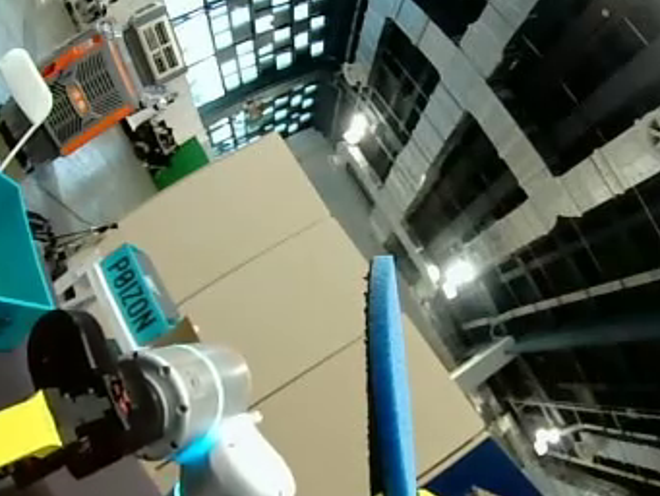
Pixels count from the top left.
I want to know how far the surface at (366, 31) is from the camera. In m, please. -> 7.12 m.
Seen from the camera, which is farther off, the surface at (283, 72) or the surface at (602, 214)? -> The surface at (283, 72).
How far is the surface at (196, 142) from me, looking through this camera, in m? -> 7.67 m.
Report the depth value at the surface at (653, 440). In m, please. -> 4.45 m.
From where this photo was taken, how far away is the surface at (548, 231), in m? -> 5.20 m.
